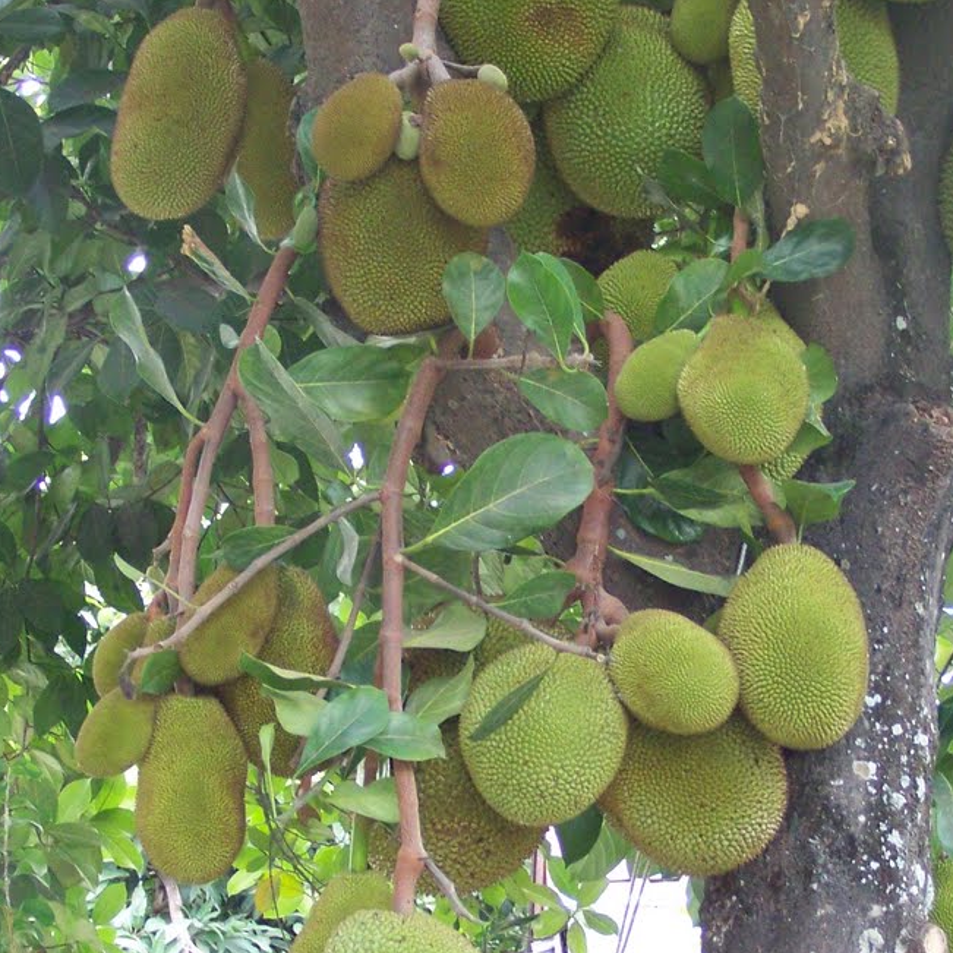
How far away does the green leaf at (511, 495) sit from the point where this was shot?
Answer: 2.61 m
How far away does the surface at (586, 150) sit from the point where this was shot?
Answer: 3.05 m
How far away does the surface at (658, 574) sit from the point where this was shot?
Answer: 2.81 m
